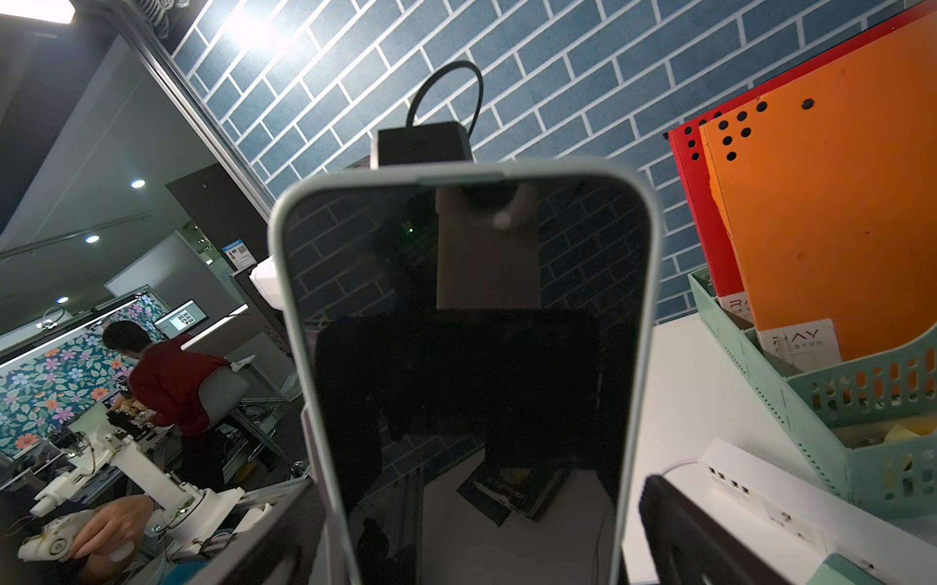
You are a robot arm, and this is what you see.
Looking down from my wrist, is the white power strip off to my left?
a. Yes
b. No
Answer: b
What's the remaining forward stroke to the white power strip?
a. 18.9 cm
b. 6.2 cm
c. 3.5 cm
d. 10.8 cm
Answer: d
In the wrist image, what vertical offset does the white power strip have from the end effector's pointing axis?
a. 17.8 cm up
b. 17.8 cm down
Answer: b
